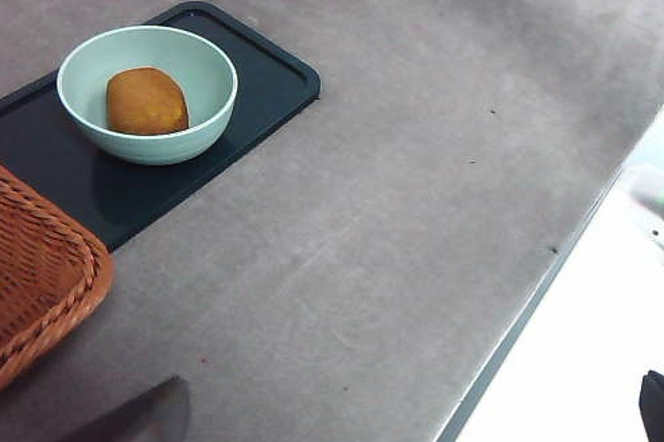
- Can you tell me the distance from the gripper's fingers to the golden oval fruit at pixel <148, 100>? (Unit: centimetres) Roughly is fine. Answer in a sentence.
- The gap between the jaw tips and the golden oval fruit at pixel <148, 100> is about 40 centimetres.
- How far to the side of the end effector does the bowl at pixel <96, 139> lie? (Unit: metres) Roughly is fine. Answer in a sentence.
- Centering the tool tip on the bowl at pixel <96, 139> calls for a sideways translation of 0.22 metres to the left.
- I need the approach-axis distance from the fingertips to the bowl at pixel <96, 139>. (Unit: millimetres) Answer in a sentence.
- The gripper's remaining advance to be level with the bowl at pixel <96, 139> is 320 millimetres.
